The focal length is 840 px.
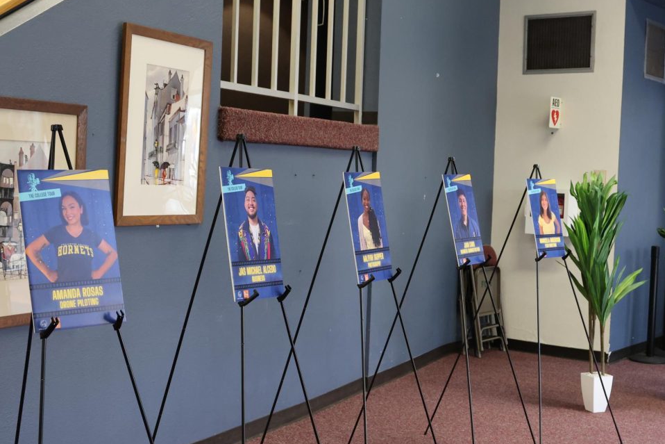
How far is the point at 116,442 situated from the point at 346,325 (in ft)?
5.60

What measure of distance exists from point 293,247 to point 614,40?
300 cm

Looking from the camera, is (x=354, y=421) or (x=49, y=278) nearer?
(x=49, y=278)

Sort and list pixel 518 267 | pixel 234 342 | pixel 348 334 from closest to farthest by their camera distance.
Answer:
pixel 234 342
pixel 348 334
pixel 518 267

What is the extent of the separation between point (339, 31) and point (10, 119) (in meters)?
2.51

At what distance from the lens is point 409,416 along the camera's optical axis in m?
4.46

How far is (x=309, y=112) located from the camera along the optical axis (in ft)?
16.5

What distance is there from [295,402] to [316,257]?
76cm

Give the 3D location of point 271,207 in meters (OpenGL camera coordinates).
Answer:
(-0.22, 0.05, -3.06)

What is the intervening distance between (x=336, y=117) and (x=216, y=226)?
149cm

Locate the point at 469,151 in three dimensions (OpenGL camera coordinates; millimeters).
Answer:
(977, 505, -5929)

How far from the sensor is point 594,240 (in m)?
4.59

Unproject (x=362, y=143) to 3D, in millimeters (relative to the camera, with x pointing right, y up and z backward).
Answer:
(167, 442, -4714)

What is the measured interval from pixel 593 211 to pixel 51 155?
315 cm

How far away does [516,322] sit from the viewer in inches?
243

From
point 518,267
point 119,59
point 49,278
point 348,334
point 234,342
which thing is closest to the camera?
point 49,278

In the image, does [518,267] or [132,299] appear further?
[518,267]

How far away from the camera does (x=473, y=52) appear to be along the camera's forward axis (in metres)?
5.91

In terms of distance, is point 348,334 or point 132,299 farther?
point 348,334

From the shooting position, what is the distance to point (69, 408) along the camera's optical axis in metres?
3.07

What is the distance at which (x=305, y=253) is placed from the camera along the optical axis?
432 centimetres

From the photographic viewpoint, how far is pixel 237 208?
291 centimetres

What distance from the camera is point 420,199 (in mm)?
5356
